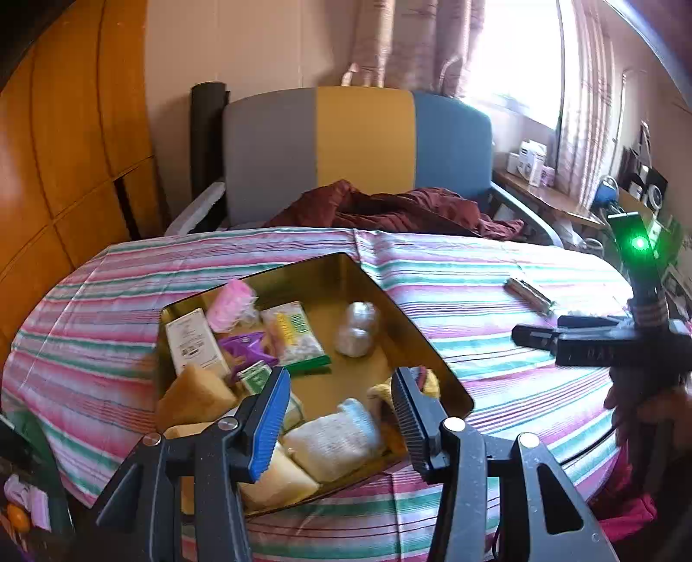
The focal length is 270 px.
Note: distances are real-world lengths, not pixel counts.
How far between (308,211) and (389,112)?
0.60m

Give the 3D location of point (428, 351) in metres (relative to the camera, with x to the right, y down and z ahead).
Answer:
(0.090, 0.050, 0.257)

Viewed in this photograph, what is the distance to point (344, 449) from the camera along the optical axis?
18.1 cm

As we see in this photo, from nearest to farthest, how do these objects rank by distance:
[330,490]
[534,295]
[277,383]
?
[277,383] → [330,490] → [534,295]

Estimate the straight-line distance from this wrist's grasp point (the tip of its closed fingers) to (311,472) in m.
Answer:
0.11

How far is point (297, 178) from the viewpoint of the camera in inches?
36.72

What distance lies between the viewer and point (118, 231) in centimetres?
81.5

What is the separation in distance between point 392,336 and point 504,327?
18.5cm

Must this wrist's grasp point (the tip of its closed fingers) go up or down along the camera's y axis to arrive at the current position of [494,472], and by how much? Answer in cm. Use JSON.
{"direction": "down", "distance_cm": 1.8}

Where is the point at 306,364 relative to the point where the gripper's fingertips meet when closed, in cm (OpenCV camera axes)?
(-3.7, 3.4, 15.7)

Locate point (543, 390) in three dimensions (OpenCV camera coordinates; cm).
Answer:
(26.3, 11.4, 25.7)

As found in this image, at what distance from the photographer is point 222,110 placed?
846 mm

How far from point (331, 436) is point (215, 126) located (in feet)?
3.95

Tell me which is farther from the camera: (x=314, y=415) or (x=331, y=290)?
(x=331, y=290)

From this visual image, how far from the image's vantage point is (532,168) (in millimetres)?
966

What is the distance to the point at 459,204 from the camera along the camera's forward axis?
63.0cm

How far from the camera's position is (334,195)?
635 mm

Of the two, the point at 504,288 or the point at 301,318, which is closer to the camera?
the point at 301,318

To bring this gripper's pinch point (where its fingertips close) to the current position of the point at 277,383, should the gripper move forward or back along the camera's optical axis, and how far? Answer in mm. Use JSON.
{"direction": "back", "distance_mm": 27}

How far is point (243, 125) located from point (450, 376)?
1076 millimetres

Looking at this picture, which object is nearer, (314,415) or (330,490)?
(330,490)

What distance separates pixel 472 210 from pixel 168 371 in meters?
0.75

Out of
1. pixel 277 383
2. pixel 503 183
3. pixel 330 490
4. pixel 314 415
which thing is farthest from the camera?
pixel 503 183

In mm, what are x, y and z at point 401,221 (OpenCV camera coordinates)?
(149, -196, 614)

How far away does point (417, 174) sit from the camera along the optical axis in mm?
928

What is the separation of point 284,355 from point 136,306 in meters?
0.33

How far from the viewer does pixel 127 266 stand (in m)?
0.47
